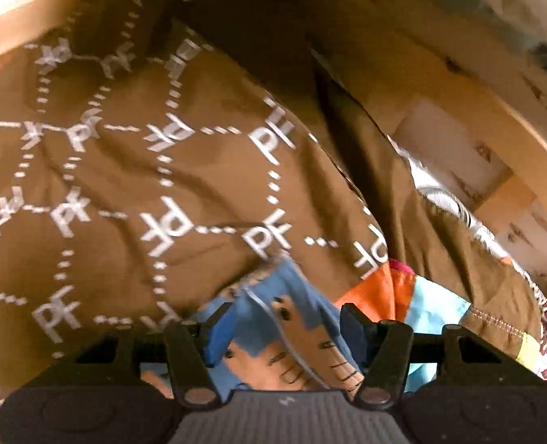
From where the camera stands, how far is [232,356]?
182 millimetres

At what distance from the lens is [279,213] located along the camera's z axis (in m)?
0.201

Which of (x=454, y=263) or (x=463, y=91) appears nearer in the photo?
(x=454, y=263)

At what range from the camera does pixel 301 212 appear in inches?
8.07

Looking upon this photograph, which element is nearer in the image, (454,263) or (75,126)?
(75,126)

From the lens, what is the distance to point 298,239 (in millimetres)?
205

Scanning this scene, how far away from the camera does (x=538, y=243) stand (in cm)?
27.9

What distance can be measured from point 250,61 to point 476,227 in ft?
0.922

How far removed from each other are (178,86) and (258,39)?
0.294 feet

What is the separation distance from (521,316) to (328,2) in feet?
1.300

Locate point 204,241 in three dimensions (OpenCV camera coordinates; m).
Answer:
(-0.045, 0.012, 0.191)

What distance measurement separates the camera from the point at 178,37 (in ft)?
0.677

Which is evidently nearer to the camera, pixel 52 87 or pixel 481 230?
pixel 52 87

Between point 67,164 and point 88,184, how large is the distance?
0.028 meters

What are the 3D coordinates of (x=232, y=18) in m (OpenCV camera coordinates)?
(-0.038, -0.180, 0.218)

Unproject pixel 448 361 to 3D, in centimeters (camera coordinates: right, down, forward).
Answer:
(4.6, 3.6, 6.3)

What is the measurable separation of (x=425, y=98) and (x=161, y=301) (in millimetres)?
333

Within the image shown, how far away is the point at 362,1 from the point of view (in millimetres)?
271

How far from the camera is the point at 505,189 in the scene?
277 millimetres

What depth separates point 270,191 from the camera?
20.0cm

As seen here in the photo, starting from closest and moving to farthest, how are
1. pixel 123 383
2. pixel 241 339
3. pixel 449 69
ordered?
1. pixel 123 383
2. pixel 241 339
3. pixel 449 69

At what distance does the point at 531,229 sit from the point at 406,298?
0.252 m

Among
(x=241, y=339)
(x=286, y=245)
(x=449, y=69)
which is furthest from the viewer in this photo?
(x=449, y=69)
